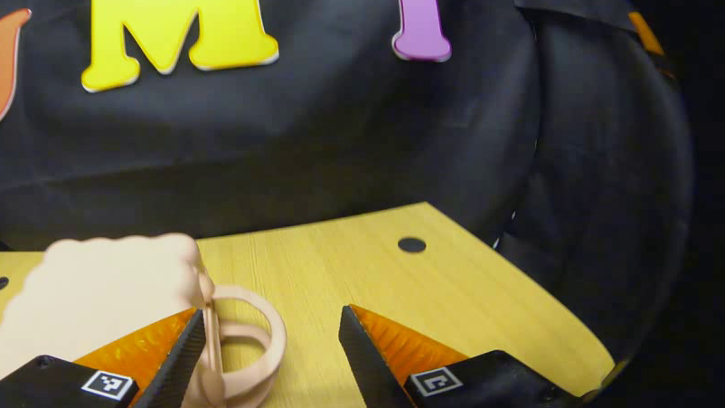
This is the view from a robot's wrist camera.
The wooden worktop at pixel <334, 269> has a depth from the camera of 45 centimetres.
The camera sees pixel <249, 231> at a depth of 50 centimetres.
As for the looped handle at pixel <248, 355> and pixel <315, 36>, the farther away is pixel <315, 36>.
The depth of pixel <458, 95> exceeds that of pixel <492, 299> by 17 centimetres.
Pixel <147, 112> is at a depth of 33 centimetres.
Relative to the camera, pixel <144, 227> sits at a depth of 40 centimetres.
